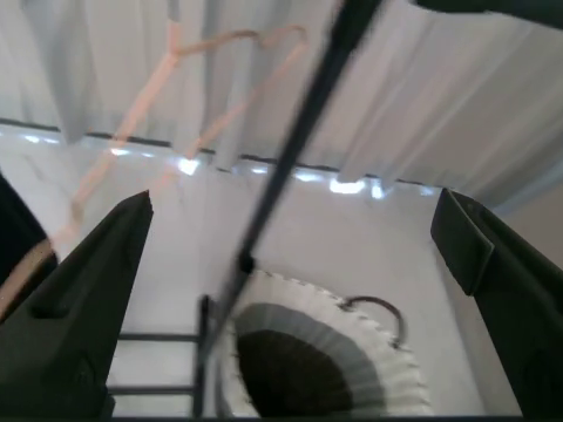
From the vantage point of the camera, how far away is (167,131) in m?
1.407

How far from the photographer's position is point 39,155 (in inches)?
50.93

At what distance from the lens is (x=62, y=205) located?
4.029ft

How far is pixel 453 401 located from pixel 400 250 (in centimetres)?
54.1

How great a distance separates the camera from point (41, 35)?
1.024 m

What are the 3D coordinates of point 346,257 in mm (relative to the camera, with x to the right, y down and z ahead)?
(237, 171, 1413)

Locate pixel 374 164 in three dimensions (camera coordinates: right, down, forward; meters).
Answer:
(0.369, -0.186, 1.535)

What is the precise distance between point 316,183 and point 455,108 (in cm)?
56.7

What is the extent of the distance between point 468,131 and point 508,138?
0.170m

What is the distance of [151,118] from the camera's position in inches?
53.30

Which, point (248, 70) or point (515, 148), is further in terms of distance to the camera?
point (515, 148)

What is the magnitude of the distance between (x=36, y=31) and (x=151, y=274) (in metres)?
0.776

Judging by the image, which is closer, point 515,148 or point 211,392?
point 211,392

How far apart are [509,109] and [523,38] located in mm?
300

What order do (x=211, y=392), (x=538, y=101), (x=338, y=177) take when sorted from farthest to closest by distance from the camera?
1. (x=338, y=177)
2. (x=538, y=101)
3. (x=211, y=392)

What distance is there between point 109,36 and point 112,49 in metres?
0.042

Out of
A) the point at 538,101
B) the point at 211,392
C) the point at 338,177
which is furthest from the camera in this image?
the point at 338,177

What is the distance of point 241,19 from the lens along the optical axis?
99.6 centimetres

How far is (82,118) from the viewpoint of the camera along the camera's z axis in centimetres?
129.5

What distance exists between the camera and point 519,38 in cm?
104.6

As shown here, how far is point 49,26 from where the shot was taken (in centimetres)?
101.6

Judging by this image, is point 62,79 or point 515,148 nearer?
point 62,79

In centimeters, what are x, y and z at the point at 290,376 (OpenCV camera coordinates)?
(2.3, 48.4, 110.1)
